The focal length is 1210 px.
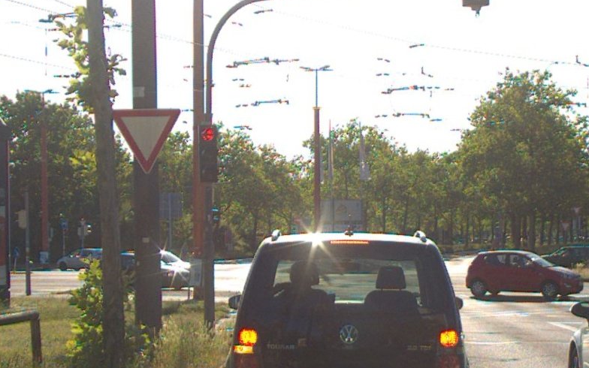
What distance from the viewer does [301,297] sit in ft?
31.8

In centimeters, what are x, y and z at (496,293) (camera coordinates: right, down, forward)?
(697, 358, 4140)

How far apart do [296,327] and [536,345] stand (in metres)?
12.6

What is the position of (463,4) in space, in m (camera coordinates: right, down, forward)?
(2.37, -2.39, 16.95)

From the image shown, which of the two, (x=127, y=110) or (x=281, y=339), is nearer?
(x=281, y=339)

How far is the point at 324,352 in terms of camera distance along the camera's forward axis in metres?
7.97

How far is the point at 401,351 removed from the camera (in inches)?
311

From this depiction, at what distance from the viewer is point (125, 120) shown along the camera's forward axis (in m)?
14.6

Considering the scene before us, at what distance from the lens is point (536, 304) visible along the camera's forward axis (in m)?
35.2

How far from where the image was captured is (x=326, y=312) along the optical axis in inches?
383

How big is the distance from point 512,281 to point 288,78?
39.6 ft

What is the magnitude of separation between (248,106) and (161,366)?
68.4 ft

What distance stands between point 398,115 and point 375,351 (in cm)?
2934

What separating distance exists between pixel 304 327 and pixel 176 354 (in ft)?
20.4

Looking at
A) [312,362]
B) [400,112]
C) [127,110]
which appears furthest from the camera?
[400,112]

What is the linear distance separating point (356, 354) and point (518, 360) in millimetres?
9671

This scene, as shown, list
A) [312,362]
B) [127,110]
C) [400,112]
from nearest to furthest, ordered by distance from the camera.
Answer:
[312,362]
[127,110]
[400,112]

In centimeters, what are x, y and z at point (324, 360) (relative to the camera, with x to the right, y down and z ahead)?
(20, 111, 796)

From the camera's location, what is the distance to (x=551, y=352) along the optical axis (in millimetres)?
18096

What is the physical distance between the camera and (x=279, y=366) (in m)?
8.07

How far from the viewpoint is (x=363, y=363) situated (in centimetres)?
800
